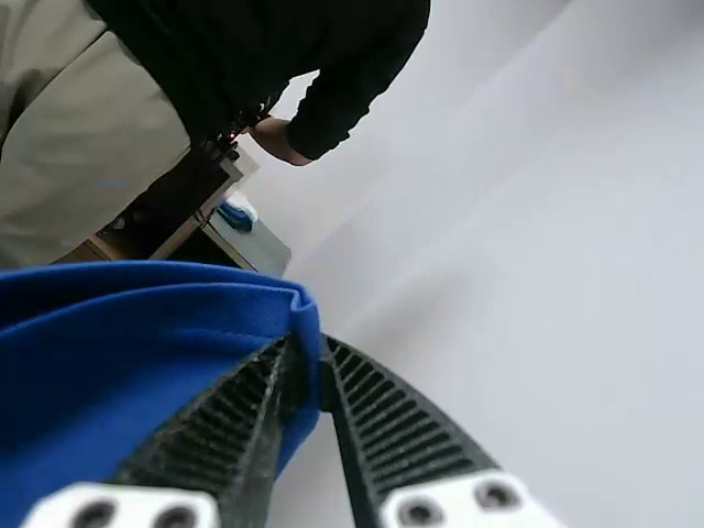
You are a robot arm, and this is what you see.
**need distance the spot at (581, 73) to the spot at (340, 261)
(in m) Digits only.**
0.82

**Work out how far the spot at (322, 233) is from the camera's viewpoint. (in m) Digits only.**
1.59

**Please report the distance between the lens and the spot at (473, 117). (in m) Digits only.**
1.52

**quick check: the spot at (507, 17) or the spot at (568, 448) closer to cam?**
spot at (568, 448)

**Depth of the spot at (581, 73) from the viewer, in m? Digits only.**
1.32

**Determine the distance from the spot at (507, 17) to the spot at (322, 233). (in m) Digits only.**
0.86

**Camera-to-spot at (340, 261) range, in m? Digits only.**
1.45

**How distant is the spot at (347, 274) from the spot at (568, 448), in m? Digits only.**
0.83

